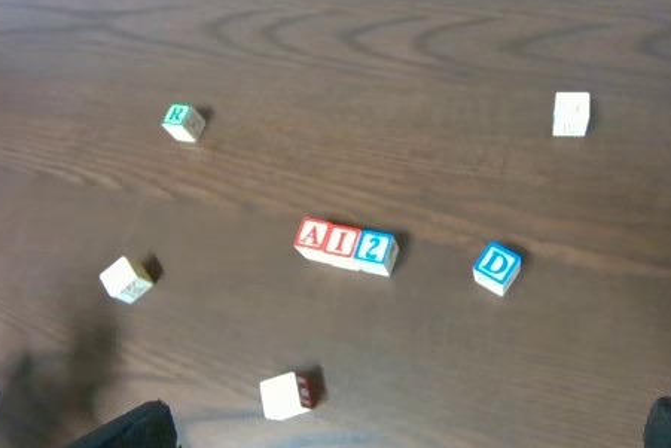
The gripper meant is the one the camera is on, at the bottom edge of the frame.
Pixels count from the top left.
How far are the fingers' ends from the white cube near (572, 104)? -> 42.7 centimeters.
